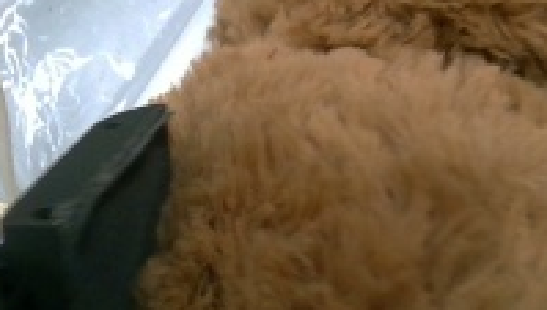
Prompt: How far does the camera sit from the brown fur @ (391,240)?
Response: I'd estimate 8.2 cm.

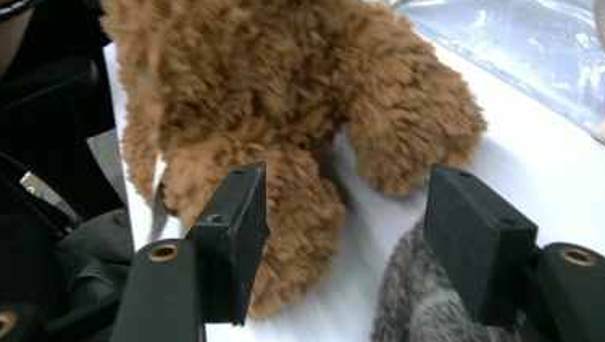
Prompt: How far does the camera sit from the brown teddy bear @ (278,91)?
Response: I'd estimate 15.4 cm.

